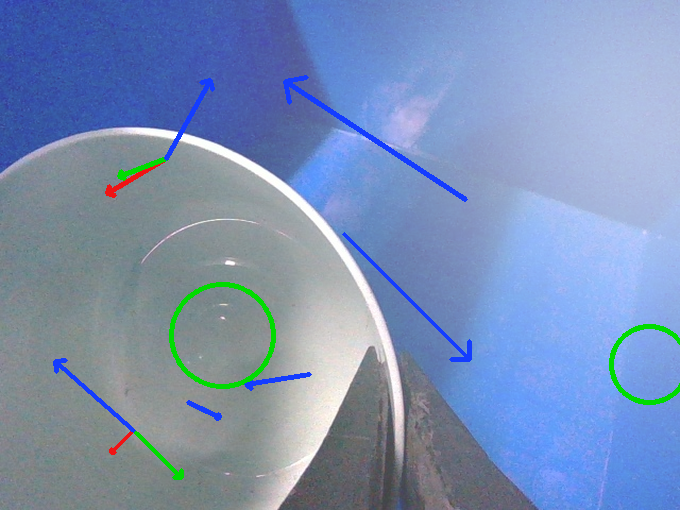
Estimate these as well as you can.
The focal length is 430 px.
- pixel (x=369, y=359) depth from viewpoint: 8.9 centimeters
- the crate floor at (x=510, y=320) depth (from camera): 27.0 centimeters
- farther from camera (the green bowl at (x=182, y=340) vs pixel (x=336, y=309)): the green bowl at (x=182, y=340)
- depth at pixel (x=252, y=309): 13.3 centimeters
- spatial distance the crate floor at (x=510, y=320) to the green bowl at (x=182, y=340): 20.6 centimeters
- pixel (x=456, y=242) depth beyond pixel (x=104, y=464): 17.8 centimeters
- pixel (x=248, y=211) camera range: 11.7 centimeters
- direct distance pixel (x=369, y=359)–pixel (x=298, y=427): 4.9 centimeters
